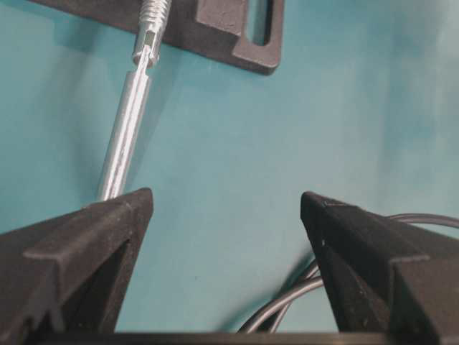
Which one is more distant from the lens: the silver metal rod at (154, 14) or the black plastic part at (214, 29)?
black plastic part
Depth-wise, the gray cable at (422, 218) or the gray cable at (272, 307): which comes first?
gray cable at (272, 307)
